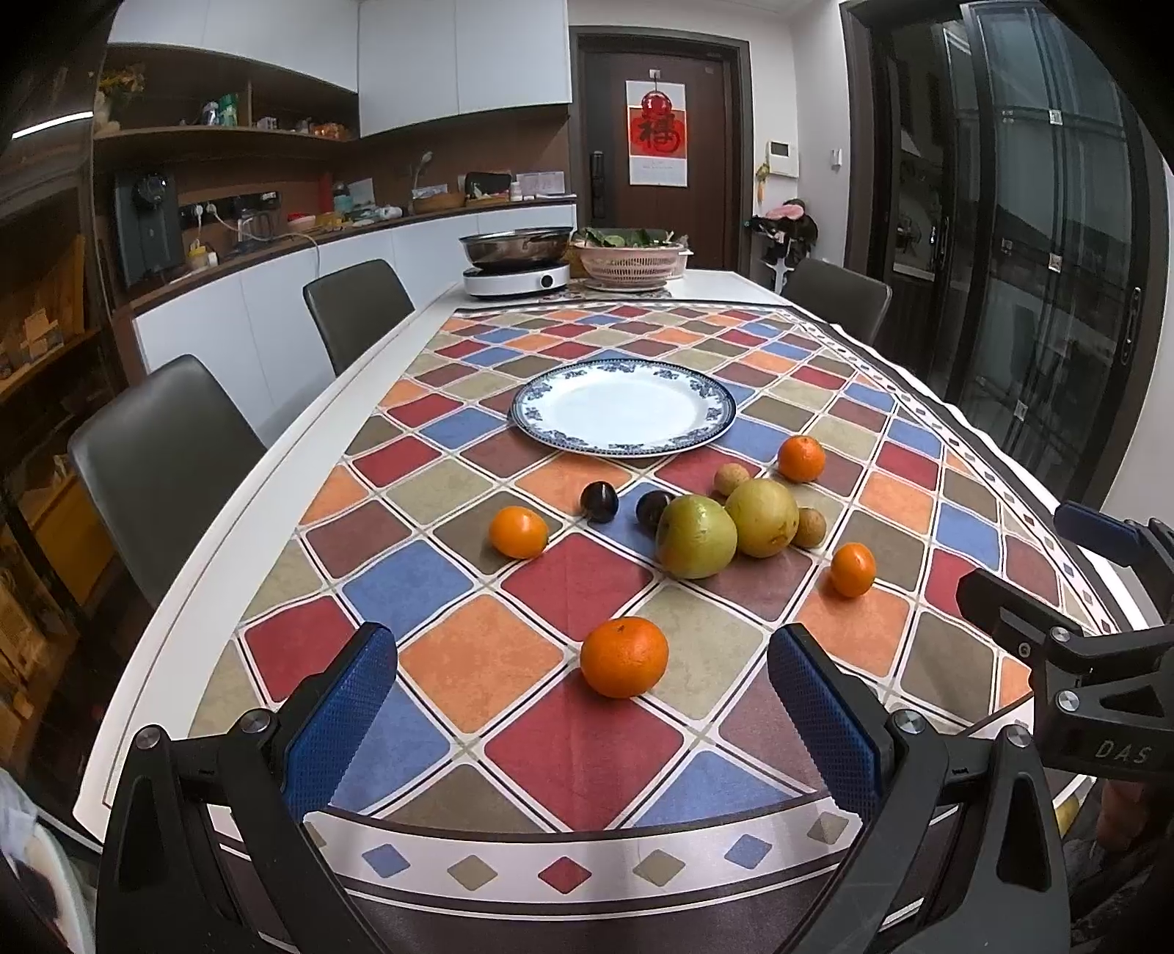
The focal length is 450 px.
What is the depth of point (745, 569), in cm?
26.5
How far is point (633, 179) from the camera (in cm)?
202.5
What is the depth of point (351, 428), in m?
0.444
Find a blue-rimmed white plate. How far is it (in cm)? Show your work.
Pixel: (605, 405)
Edges: (511, 408), (736, 408)
Span in the image = 736 - 511 = 225 px
Actual span ~ 21.7 cm
Depth = focal length * actual span / span in the image = 450 * 21.7 / 225 = 43.4 cm
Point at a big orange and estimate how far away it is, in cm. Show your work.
Pixel: (625, 654)
Edges: (580, 657), (668, 657)
Span in the image = 668 - 580 = 88 px
Actual span ~ 4.0 cm
Depth = focal length * actual span / span in the image = 450 * 4.0 / 88 = 20.5 cm
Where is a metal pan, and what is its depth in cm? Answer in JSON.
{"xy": [515, 249], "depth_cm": 84.2}
